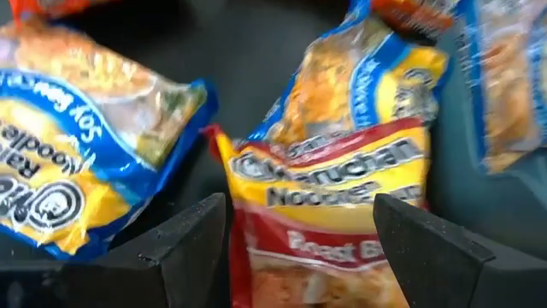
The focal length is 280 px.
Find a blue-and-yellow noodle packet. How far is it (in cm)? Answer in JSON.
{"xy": [101, 122], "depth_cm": 13.7}
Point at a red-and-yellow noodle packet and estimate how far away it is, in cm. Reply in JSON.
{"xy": [308, 263], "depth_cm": 11.1}
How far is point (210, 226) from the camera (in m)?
0.09
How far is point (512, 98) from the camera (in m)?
0.18
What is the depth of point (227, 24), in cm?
22.6
